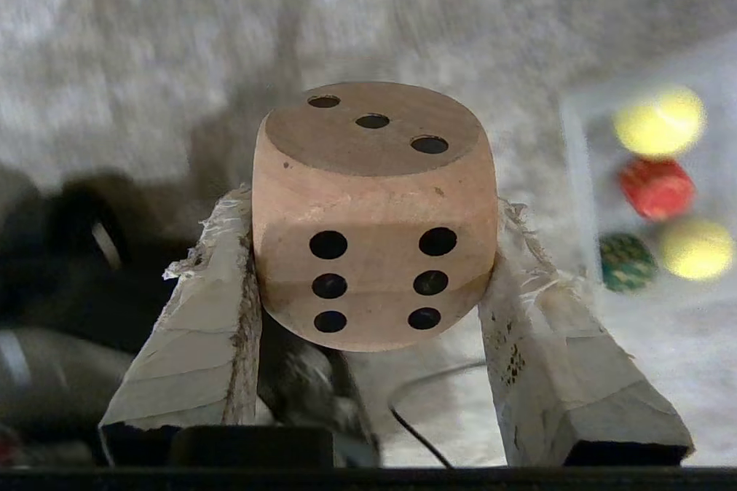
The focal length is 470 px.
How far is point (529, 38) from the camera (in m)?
0.41
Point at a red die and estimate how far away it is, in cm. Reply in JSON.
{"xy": [656, 183], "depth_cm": 43.6}
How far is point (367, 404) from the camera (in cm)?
71.9
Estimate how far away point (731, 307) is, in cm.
58.2
